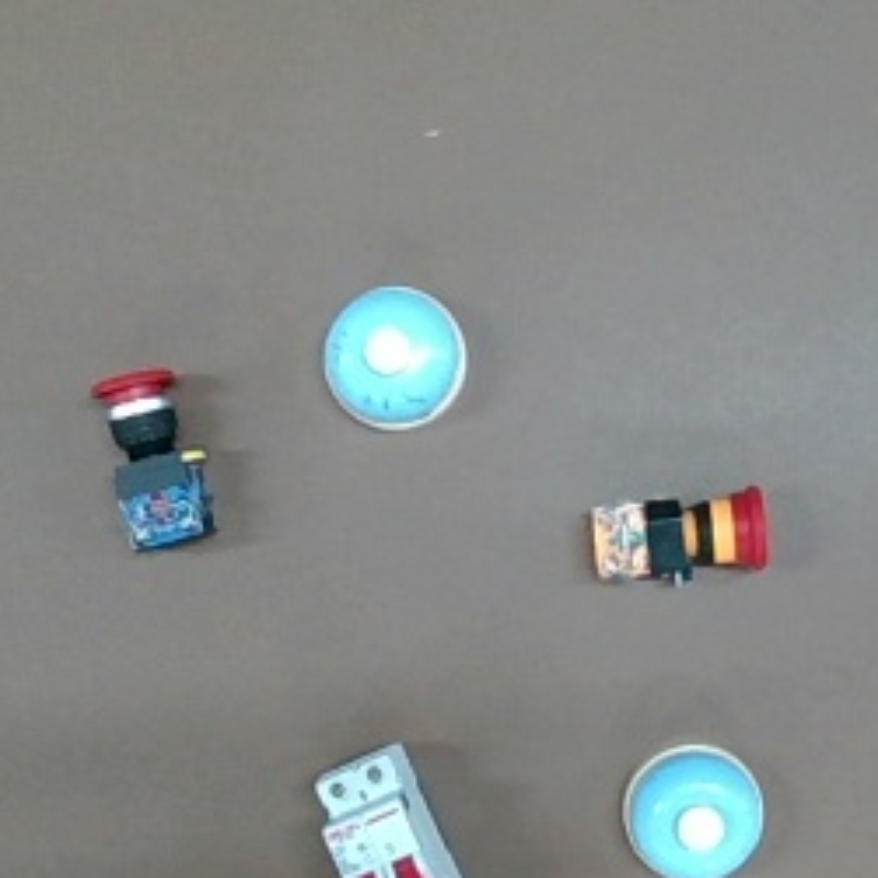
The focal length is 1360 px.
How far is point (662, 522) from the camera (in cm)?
59.7
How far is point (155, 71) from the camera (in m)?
0.617
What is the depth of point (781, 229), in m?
0.617
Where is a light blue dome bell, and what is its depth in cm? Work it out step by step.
Pixel: (390, 344)
Endpoints: (397, 288), (397, 428)
Size in the image = 428 - 288 = 140 px
True size ≈ 6.1 cm
Depth = focal length × true size / size in the image = 1360 × 6.1 / 140 = 59.3 cm
